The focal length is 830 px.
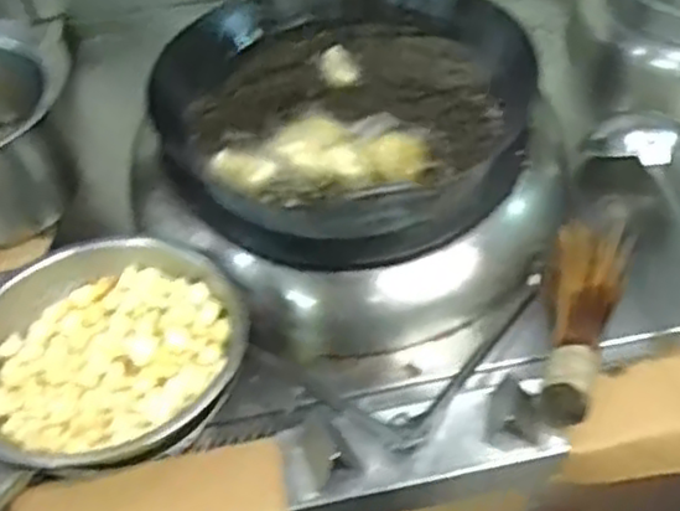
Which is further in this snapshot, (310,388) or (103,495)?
(310,388)

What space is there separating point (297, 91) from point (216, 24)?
0.15 meters

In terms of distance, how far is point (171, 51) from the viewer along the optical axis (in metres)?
1.02

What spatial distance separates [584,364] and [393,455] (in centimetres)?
20.3

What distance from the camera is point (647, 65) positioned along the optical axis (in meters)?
1.30

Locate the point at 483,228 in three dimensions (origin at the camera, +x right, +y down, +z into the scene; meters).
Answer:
(0.181, -0.033, 1.019)

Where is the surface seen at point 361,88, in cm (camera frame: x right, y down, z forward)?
(3.0, -20.8, 103.8)

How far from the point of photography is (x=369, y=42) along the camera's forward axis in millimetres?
1074

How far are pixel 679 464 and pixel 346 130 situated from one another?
1.639ft

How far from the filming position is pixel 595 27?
4.446ft

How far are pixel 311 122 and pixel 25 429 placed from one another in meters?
0.44

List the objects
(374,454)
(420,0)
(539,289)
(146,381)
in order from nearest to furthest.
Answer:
(374,454) → (146,381) → (539,289) → (420,0)

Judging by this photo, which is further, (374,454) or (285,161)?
(285,161)

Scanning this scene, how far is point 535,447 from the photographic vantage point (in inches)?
30.64

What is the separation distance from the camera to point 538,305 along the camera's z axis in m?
0.97

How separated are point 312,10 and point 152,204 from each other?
0.34 meters

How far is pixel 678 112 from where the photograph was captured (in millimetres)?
1263

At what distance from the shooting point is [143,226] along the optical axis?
3.544 ft

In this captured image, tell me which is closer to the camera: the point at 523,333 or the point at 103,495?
the point at 103,495

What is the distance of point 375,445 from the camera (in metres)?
0.81

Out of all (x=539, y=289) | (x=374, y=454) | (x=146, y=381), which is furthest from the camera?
(x=539, y=289)

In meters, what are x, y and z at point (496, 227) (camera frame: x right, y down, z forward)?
(0.197, -0.035, 1.020)

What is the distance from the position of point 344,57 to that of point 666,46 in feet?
1.88
